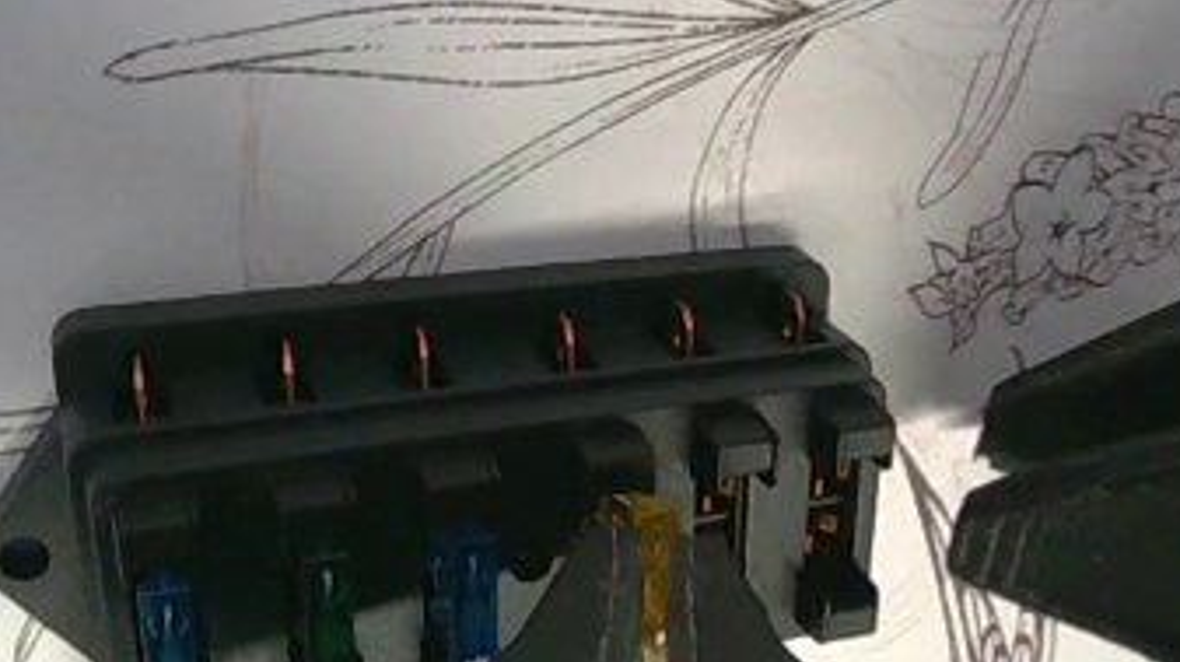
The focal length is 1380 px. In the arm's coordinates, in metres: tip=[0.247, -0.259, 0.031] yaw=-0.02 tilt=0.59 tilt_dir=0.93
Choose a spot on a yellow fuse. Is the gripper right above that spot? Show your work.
Yellow fuse: pixel (649, 513)
Going straight down, the gripper lands at: (524, 431)
Offset right in the picture ≈ 0.005 m
Offset up in the picture ≈ 0.003 m
Picture right, in the arm's axes = (cos(yaw), sin(yaw)) = (cos(-0.02), sin(-0.02)) = (1.000, -0.020)
Picture up, in the arm's axes = (-sin(yaw), cos(yaw)) = (0.020, 1.000)
Move = offset right × picture right + offset up × picture up = 0.005 × (1.000, -0.020) + 0.003 × (0.020, 1.000) = (0.005, 0.003) m
New position = tip + move = (0.247, -0.259) + (0.005, 0.003) = (0.252, -0.256) m
Distance to move = √(0.005² + 0.003²) = 0.006 m
Lined up (within 0.02 m)? 0.006 < 0.02, so yes
